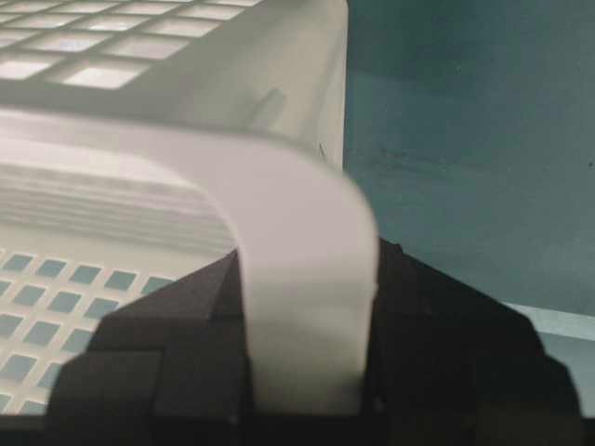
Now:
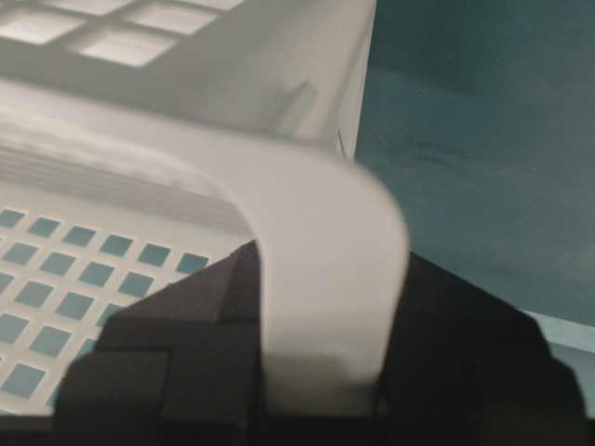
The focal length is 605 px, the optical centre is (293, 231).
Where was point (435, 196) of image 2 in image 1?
[416, 203]
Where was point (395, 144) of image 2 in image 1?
[371, 157]
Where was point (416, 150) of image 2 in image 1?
[391, 161]
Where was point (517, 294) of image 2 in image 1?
[509, 290]
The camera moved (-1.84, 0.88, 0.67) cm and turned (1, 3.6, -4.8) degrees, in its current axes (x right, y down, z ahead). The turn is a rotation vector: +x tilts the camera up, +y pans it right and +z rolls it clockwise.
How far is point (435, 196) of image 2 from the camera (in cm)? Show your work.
In image 1: (416, 203)
Lens distortion: small
Without the rotation = (416, 203) rotated by (-1, -3.6, 4.8) degrees = (378, 223)
Disparity in x = 378 − 435 = -57 px
Pixels from centre = 378 − 293 = 85 px
Depth = (focal length × move right − pixels from centre × move ahead) / disparity = (605 × (-1.84) − 85 × 0.67) / (-57) = (-1113.2 − 56.95) / (-57) = -1170.15 / (-57) = 20.5 cm
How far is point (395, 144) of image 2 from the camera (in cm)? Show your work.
In image 1: (371, 157)
Lens distortion: small
Without the rotation = (371, 157) rotated by (-1, -3.6, 4.8) degrees = (338, 173)
Disparity in x = 338 − 395 = -57 px
Pixels from centre = 338 − 293 = 45 px
Depth = (focal length × move right − pixels from centre × move ahead) / disparity = (605 × (-1.84) − 45 × 0.67) / (-57) = (-1113.2 − 30.15) / (-57) = -1143.35 / (-57) = 20.1 cm
